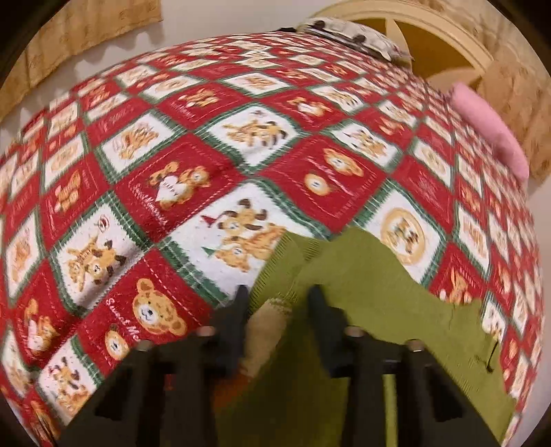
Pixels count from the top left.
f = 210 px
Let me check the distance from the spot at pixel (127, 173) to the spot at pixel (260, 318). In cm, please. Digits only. 17.6
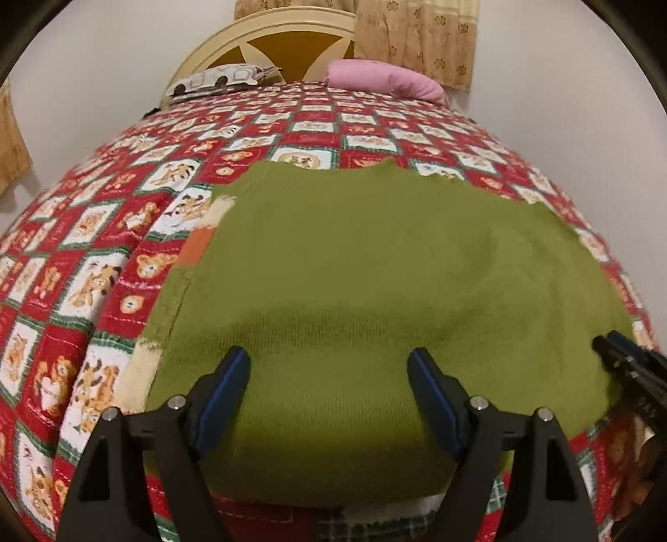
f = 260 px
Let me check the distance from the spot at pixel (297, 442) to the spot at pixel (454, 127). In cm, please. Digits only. 78.1
